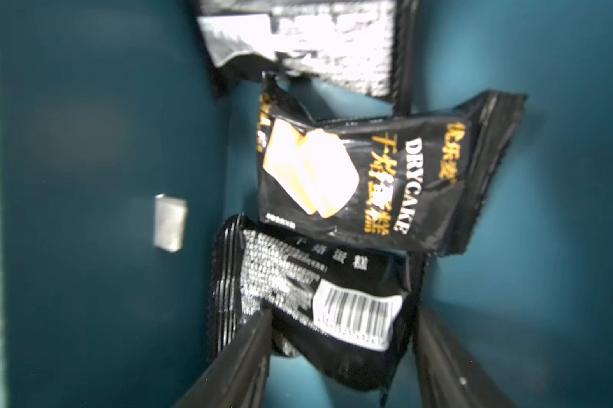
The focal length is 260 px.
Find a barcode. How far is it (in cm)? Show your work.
Position in the image: (352, 314)
Edges: (312, 307), (392, 323)
Size in pixels = √((392 − 312)² + (323 − 307)²) = 82 px
Real size ≈ 2.6 cm
Distance from the camera = focal length × real size / size in pixels = 260 × 2.6 / 82 = 8.2 cm
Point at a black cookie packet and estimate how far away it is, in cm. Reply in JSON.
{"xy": [383, 183], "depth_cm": 8.2}
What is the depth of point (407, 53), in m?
0.072
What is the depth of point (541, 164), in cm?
9.0
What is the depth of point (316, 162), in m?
0.084
